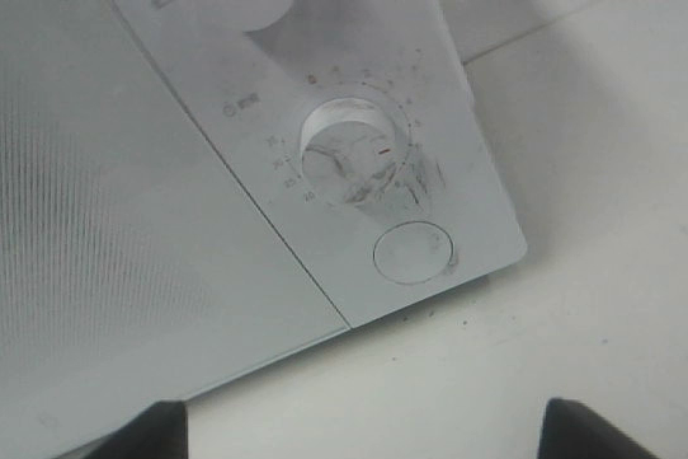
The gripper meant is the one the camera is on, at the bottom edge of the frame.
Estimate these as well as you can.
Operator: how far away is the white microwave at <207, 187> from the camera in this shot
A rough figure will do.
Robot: ~25 cm
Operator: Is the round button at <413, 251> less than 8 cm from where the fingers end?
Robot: no
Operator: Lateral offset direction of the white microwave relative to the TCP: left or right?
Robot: left
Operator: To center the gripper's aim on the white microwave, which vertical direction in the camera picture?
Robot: up
